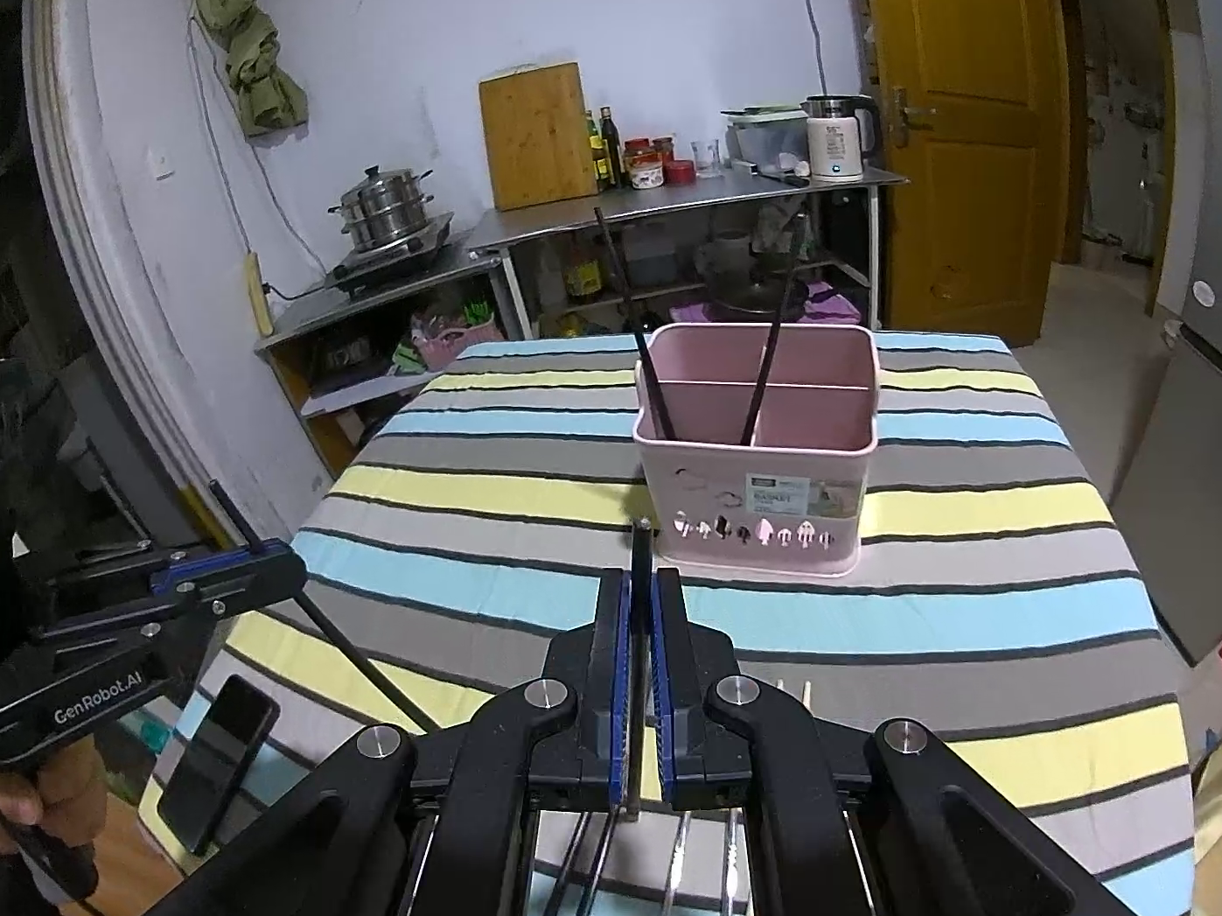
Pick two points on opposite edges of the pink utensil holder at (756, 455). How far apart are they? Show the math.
Actual span ≈ 17.2 cm
Opposite edges: (749, 572), (760, 322)
Apparent span = sqrt((760 - 749)^2 + (572 - 322)^2) = 250 px
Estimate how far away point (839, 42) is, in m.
1.323
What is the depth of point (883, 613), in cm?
30.6
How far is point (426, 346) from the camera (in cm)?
132.1
